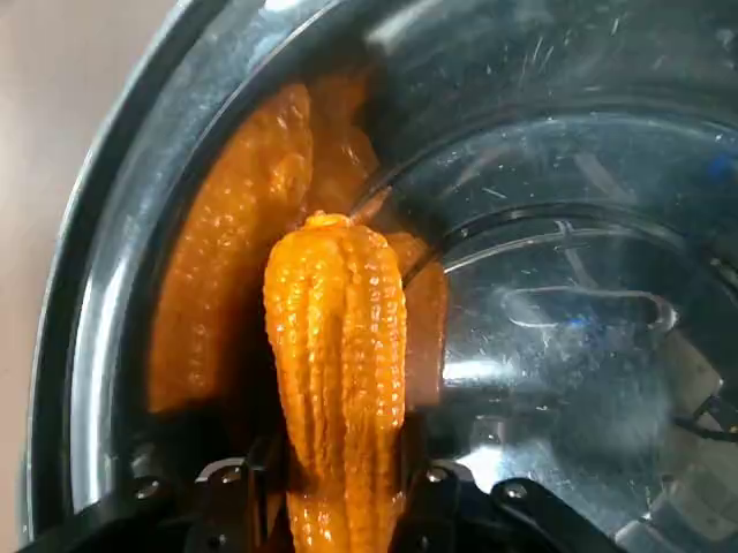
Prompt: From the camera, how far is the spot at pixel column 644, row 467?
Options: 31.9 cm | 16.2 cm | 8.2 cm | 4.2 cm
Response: 16.2 cm

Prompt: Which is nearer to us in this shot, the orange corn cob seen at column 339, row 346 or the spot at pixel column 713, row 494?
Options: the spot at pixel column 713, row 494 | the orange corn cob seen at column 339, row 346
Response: the orange corn cob seen at column 339, row 346

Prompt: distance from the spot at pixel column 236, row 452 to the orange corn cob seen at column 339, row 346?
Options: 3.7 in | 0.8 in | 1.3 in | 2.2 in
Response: 2.2 in

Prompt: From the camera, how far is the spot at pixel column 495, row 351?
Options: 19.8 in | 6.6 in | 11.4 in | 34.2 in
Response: 6.6 in

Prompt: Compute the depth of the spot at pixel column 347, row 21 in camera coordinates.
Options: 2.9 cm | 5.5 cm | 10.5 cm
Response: 10.5 cm

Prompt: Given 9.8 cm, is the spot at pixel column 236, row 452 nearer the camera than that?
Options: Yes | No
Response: No

